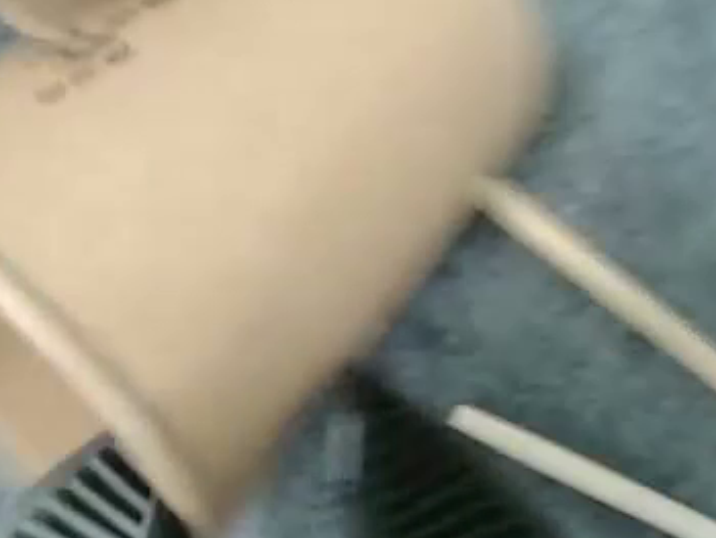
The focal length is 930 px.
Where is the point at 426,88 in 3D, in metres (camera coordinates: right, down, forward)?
(0.010, -0.026, 0.135)

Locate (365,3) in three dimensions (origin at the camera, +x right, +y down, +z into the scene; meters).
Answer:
(0.001, -0.037, 0.132)

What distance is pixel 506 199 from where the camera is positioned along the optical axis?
16.4 centimetres

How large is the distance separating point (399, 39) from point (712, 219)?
7.7 cm

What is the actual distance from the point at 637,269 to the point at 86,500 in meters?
0.112

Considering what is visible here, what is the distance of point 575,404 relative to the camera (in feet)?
0.561

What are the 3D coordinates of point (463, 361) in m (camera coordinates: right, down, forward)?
(0.019, 0.017, 0.168)

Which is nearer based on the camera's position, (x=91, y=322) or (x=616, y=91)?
(x=91, y=322)

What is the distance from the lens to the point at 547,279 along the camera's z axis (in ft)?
0.560

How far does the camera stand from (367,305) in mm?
131

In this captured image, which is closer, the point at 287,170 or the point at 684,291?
the point at 287,170

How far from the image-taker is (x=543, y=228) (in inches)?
6.53

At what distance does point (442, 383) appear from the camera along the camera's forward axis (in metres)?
0.168

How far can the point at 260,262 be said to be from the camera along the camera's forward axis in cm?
11.4

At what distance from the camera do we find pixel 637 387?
0.565 feet

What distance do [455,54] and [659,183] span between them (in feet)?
0.186

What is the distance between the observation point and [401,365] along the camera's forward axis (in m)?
0.167

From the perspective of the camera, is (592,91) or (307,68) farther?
(592,91)

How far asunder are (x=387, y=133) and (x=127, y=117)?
0.037 m
